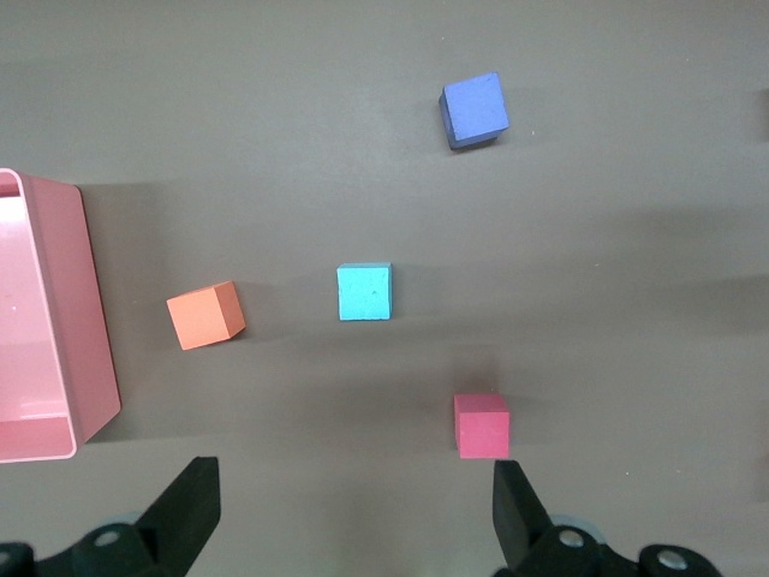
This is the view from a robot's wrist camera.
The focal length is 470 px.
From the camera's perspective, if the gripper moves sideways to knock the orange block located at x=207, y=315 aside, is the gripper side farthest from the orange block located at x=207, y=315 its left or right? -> right
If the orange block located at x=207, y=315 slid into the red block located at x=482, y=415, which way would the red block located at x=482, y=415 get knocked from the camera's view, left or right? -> right
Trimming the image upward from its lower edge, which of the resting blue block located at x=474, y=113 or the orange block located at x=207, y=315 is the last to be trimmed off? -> the resting blue block
